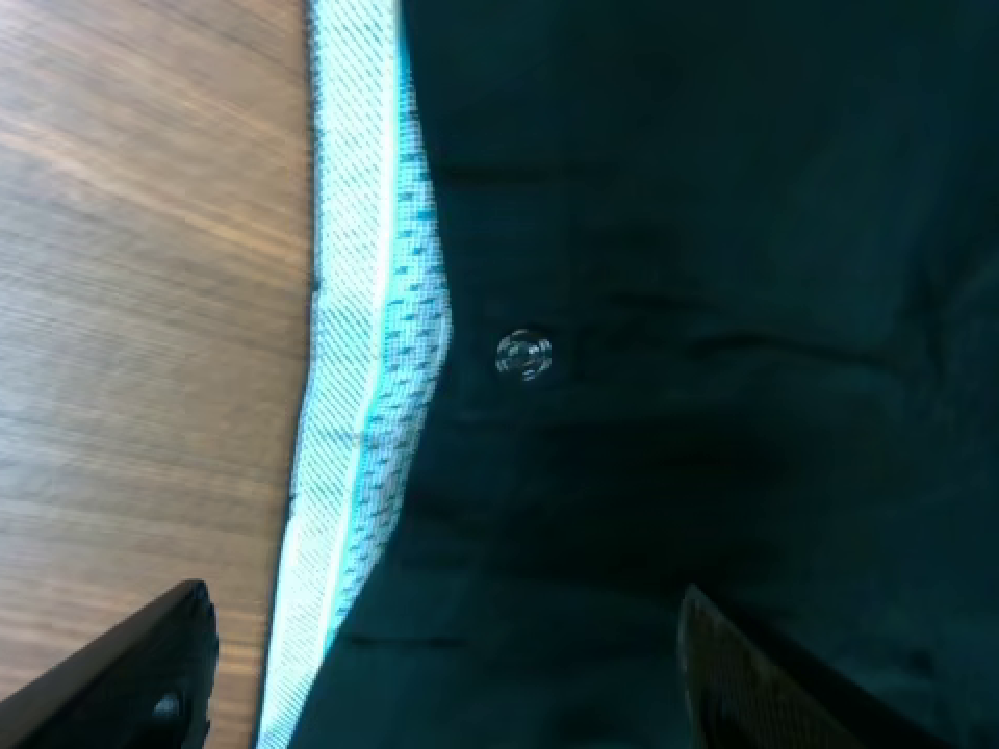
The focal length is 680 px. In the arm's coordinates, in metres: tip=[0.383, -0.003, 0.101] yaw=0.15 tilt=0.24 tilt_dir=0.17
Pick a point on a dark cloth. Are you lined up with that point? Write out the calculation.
Dark cloth: at (777, 194)
Going straight down, the gripper lands at: (357, 324)
Error right in the image: about 0.131 m
Error up in the image: about 0.033 m
Image right, in the arm's axes = (cos(yaw), sin(yaw)) = (cos(0.15), sin(0.15)) = (0.989, 0.149)
Image up, in the arm's axes = (-sin(yaw), cos(yaw)) = (-0.149, 0.989)
Move = error right * image right + error up * image up = 0.131 * (0.989, 0.149) + 0.033 * (-0.149, 0.989) = (0.125, 0.052) m
New position = tip + move = (0.383, -0.003) + (0.125, 0.052) = (0.508, 0.049) m
Distance to move = sqrt(0.125^2 + 0.052^2) = 0.135 m
Lined up (within 0.02 m)? 0.135 >= 0.02, so no
